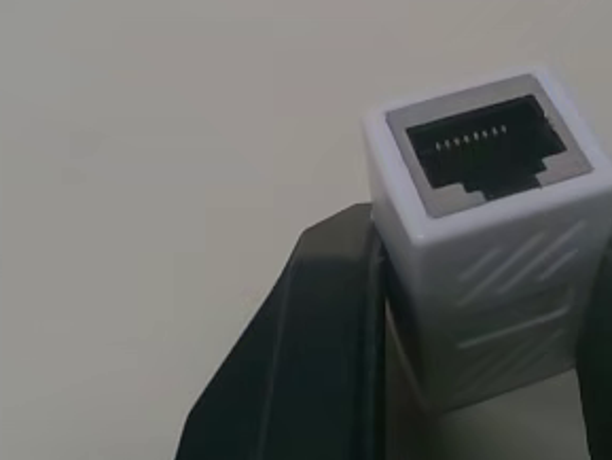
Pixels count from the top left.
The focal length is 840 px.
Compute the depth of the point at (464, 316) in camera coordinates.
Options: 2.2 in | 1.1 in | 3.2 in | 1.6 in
3.2 in
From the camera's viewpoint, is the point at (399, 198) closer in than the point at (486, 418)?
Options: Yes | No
Yes
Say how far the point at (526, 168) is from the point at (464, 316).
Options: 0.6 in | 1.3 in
0.6 in
